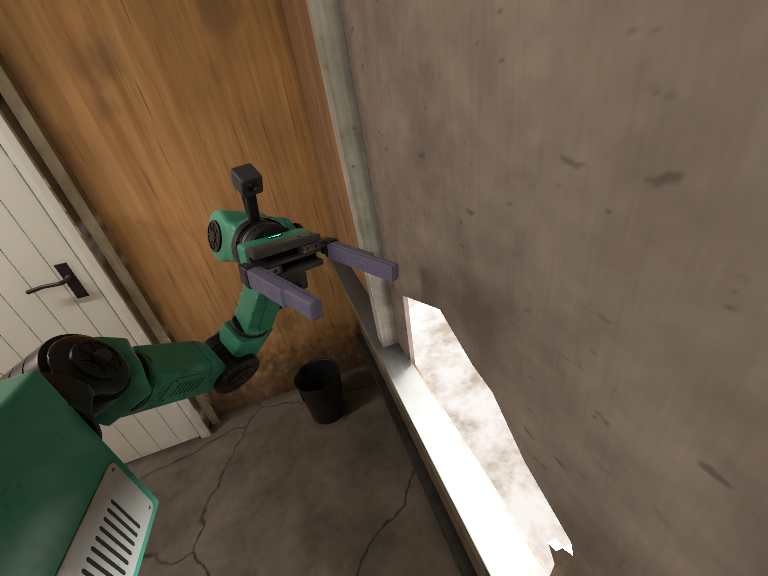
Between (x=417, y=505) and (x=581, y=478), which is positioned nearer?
(x=581, y=478)

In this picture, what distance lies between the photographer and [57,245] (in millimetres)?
1187

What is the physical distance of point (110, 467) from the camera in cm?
31.1

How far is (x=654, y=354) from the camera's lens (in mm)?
204

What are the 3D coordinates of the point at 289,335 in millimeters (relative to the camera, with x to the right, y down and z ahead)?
(-529, 266, 1777)

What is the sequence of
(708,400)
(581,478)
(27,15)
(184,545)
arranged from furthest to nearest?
(184,545), (27,15), (581,478), (708,400)

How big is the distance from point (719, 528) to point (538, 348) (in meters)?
0.16

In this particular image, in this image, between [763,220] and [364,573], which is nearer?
[763,220]

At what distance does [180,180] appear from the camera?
1313 millimetres

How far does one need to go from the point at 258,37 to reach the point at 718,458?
160.7 cm

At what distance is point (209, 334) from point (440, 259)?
1534 mm

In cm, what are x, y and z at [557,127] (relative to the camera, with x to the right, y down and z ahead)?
(12.2, -11.3, 22.3)

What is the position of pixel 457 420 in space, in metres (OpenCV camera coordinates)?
(0.366, 0.660, 1.581)

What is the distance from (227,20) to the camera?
3.791 feet

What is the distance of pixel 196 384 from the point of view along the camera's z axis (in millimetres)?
502

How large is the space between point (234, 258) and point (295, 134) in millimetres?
1205

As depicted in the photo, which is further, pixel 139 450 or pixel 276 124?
pixel 139 450

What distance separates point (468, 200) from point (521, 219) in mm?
88

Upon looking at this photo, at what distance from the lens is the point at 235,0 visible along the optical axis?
114.0 centimetres

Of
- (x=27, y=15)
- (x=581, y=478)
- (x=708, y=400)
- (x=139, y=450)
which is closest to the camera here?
(x=708, y=400)

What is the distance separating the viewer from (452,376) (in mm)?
1836

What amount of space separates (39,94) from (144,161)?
1.080ft

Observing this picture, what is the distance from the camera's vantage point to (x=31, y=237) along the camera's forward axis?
115.3 cm
